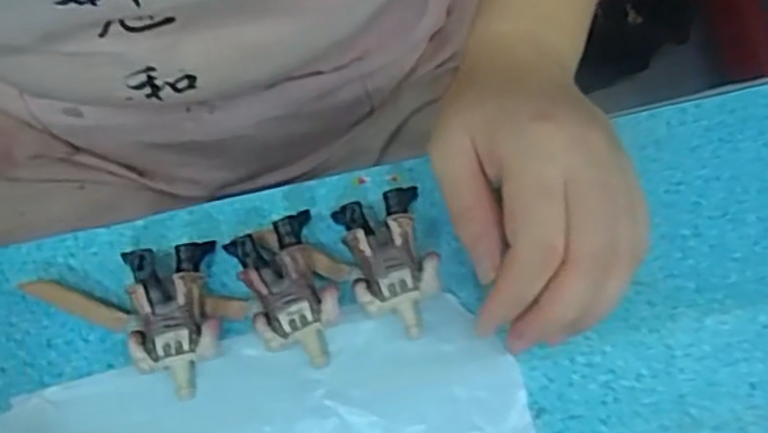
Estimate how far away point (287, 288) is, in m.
0.294
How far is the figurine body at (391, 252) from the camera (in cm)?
31.1
